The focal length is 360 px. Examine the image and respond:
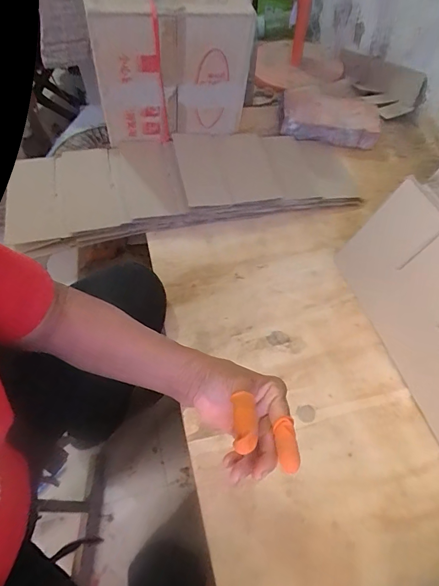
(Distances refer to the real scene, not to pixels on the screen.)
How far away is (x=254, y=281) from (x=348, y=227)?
249mm

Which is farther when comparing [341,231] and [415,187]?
[341,231]

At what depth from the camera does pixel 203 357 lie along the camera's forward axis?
1.303ft

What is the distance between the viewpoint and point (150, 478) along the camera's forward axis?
78.3 cm

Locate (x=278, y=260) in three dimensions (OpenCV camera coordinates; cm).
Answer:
(11.3, -6.2, 69.5)

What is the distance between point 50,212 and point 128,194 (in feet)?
0.50

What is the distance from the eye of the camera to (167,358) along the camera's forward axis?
39.3cm

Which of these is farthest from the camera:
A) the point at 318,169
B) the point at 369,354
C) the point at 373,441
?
the point at 318,169

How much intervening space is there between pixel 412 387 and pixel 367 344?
0.303ft

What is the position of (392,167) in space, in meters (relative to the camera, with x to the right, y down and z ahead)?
(0.417, -0.301, 0.864)

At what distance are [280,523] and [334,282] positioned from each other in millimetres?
394

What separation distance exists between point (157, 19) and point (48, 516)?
90.8 cm

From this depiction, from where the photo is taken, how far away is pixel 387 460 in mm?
510

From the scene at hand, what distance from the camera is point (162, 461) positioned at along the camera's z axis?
803mm

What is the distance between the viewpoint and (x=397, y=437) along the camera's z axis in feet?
1.74

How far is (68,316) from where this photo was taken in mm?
406

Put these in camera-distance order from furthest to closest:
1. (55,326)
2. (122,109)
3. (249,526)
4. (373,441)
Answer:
(122,109) > (373,441) > (249,526) > (55,326)

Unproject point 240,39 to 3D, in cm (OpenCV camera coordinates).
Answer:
(3.5, -42.3, 60.2)

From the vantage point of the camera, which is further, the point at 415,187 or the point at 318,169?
the point at 318,169

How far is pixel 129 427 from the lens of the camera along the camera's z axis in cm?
84.2

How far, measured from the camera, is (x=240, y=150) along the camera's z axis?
30.01 inches

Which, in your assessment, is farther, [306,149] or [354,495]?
[306,149]

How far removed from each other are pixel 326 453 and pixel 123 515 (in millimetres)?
468
